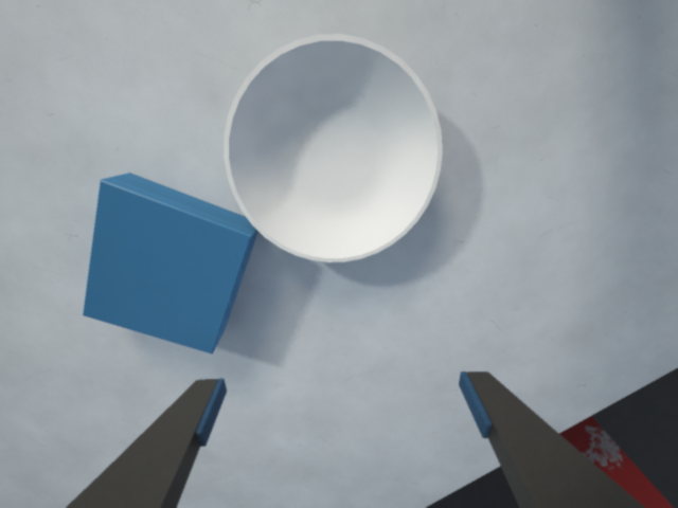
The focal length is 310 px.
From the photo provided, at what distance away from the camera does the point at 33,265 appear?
0.244 m

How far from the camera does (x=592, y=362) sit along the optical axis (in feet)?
0.968

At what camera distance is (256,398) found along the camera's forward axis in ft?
0.993

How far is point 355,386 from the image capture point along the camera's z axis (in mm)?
300

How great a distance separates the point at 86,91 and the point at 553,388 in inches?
18.02

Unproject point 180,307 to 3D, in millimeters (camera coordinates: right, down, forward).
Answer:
(-115, 39, 225)

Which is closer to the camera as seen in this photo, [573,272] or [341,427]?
[573,272]

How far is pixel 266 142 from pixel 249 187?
0.032 metres

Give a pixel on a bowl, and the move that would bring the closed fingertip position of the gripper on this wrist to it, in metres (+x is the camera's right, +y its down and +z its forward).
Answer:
[333,147], offset (-0.005, -0.112, 0.116)

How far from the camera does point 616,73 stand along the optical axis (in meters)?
0.202

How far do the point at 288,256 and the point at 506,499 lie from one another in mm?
2271

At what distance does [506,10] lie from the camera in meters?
0.188

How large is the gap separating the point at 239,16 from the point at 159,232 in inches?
5.60

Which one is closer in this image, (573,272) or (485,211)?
(485,211)

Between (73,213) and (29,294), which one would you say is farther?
(29,294)

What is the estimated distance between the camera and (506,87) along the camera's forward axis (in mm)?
204

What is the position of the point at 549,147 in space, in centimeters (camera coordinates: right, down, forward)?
(14.9, -7.5, 21.9)

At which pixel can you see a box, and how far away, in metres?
(165, 261), 0.211 metres

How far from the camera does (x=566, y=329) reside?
280 millimetres
